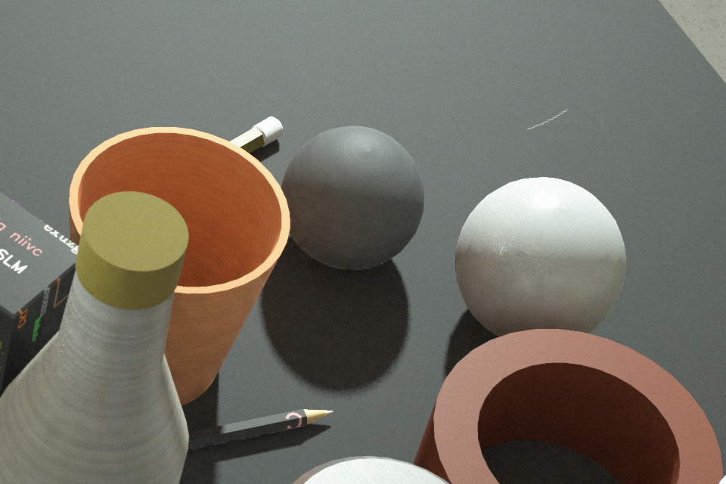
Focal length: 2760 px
Measured side to side, is the ball at x=540, y=259 larger than 4 inches?
Answer: no
